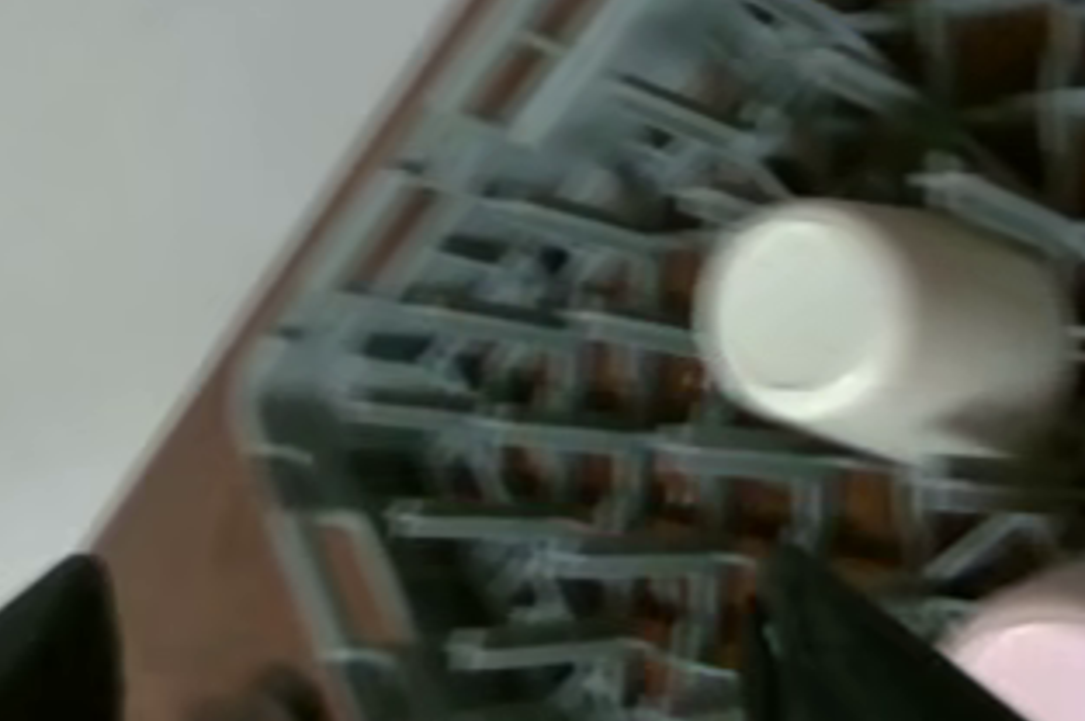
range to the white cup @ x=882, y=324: 28cm
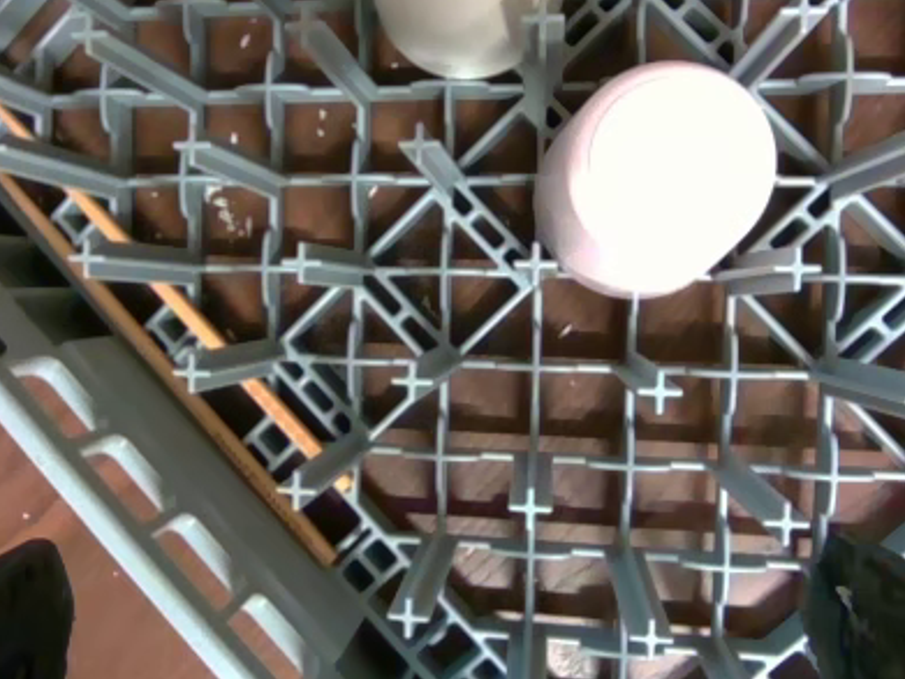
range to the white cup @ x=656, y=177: 21cm
